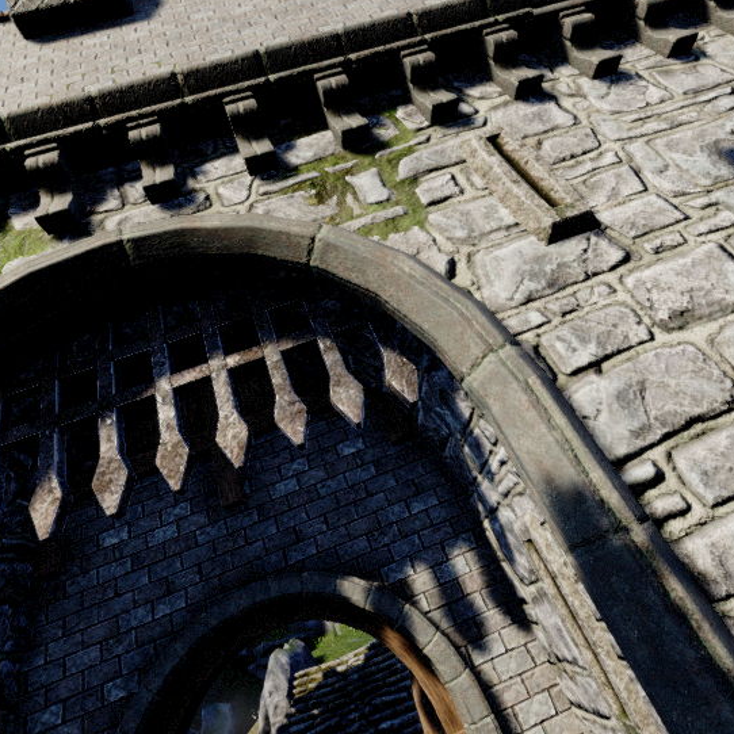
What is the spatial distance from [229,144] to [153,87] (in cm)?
91

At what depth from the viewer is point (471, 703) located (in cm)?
402

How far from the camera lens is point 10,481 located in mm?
4312

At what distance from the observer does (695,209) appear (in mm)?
3714

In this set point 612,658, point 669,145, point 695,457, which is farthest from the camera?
point 669,145

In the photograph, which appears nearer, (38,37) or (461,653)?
(461,653)

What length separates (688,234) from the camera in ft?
11.7

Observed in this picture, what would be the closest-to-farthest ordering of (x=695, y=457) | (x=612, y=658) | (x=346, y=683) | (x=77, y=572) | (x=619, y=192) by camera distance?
(x=695, y=457)
(x=612, y=658)
(x=619, y=192)
(x=77, y=572)
(x=346, y=683)

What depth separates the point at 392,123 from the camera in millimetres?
4572

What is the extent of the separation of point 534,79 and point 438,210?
6.95 ft

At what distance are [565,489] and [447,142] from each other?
353 cm

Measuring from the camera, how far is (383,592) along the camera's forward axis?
450 cm

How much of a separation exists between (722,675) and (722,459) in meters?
1.18

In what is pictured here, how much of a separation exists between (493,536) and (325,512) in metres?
1.85

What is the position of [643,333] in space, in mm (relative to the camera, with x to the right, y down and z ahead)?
(1960, -245, 3137)

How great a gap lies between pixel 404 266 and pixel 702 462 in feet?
7.35

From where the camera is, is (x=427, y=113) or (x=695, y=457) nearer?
(x=695, y=457)

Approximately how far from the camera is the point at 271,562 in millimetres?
4869

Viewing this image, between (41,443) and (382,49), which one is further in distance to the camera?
(382,49)

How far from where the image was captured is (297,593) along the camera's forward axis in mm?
4522

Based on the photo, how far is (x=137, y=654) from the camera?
14.8 feet

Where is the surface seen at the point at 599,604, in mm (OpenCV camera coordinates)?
(1211, 1235, 2384)

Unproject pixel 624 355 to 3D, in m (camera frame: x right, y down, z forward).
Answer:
(1.78, -0.09, 3.06)
